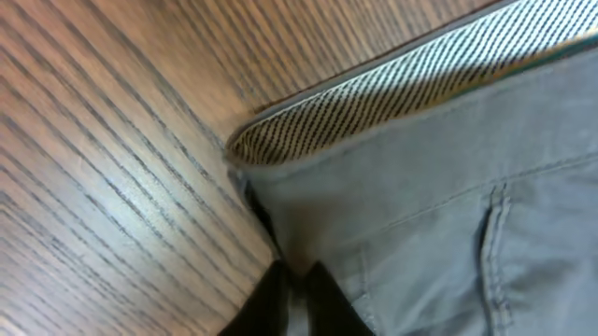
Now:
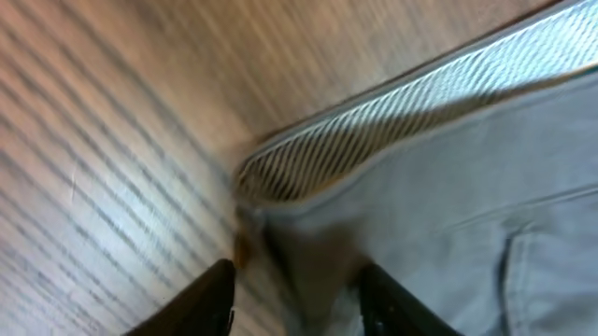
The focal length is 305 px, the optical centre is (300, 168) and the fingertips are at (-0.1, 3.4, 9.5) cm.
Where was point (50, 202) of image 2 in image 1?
[62, 171]
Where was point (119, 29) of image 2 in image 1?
[121, 7]
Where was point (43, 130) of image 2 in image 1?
[52, 103]
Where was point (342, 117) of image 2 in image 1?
[332, 91]
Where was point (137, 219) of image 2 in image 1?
[142, 188]
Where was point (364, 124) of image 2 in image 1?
[354, 97]
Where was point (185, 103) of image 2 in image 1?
[184, 78]
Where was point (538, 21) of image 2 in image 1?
[518, 0]
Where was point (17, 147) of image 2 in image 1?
[29, 118]
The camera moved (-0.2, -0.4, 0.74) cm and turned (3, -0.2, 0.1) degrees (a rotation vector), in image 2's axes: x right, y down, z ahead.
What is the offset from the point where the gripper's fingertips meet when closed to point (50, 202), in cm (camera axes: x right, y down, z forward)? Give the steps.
Same point in image 1: (62, 171)
Lens distortion: small
Without the rotation = (62, 171) rotated by (-3, 0.2, -0.1) degrees = (63, 187)
Disparity in y = 187 − 202 = -15 px
Pixels from centre = 187 − 168 = 19 px
Depth = (focal length × move down − pixels from centre × move ahead) ÷ disparity = (305 × (-0.4) − 19 × 0.74) ÷ (-15) = (-122 − 14.06) ÷ (-15) = -136.06 ÷ (-15) = 9.1 cm
Right of the camera = (x − centre x) × depth ÷ focal length = (50 − 300) × 9.1 ÷ 305 = -7.5 cm
Down from the camera = (y − centre y) × depth ÷ focal length = (202 − 168) × 9.1 ÷ 305 = 1.0 cm
From the fingertips = (right, down, depth) − fingertips = (-7.5, 1.0, 9.1) − (-0.1, 3.4, 9.5) = (-7.4, -2.4, -0.4) cm
Between the fingers? no
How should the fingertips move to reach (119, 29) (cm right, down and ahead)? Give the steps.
Same point in image 1: (121, 7)
Lens distortion: small
Without the rotation = (121, 7) rotated by (-3, 0.2, -0.1) degrees = (127, 27)
Disparity in x = 127 − 119 = 8 px, too small to triangulate
Depth by eye ≈ 8.1 cm
Right of the camera = (x − centre x) × depth ÷ focal length = (119 − 300) × 8.1 ÷ 305 = -4.8 cm
Down from the camera = (y − centre y) × depth ÷ focal length = (29 − 168) × 8.1 ÷ 305 = -3.7 cm
From the fingertips = (right, down, depth) − fingertips = (-4.8, -3.7, 8.1) − (-0.1, 3.4, 9.5) = (-4.7, -7.1, -1.4) cm
Between the fingers? no
